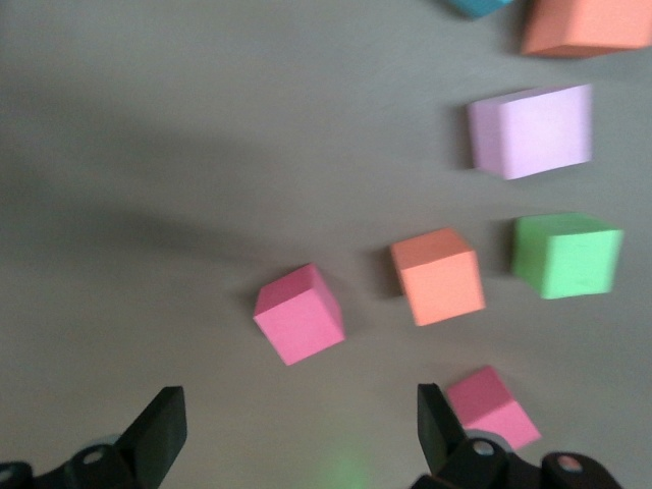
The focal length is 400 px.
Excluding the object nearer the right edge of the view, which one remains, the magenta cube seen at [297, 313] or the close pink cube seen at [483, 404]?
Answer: the magenta cube
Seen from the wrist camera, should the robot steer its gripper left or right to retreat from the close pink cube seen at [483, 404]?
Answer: left
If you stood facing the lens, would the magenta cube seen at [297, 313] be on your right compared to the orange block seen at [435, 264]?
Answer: yes
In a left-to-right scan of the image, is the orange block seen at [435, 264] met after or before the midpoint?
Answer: after
